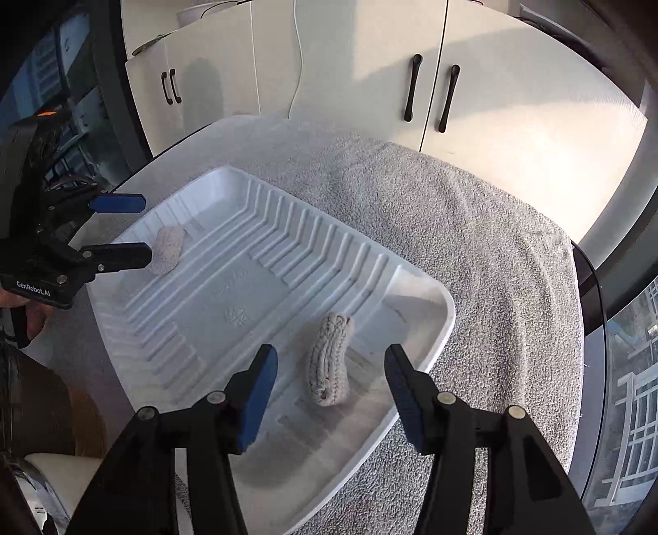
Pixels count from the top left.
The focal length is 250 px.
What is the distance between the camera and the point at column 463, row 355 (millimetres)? Around 161 millimetres.
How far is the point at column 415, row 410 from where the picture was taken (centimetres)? Roughly 7.5 centimetres from the viewpoint.
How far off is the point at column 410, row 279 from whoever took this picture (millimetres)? The depth is 168 millimetres.
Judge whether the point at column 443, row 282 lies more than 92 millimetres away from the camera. Yep.
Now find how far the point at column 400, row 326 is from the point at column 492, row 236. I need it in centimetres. Somewhere around 16.1 centimetres.
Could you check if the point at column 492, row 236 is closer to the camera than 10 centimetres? Nope.
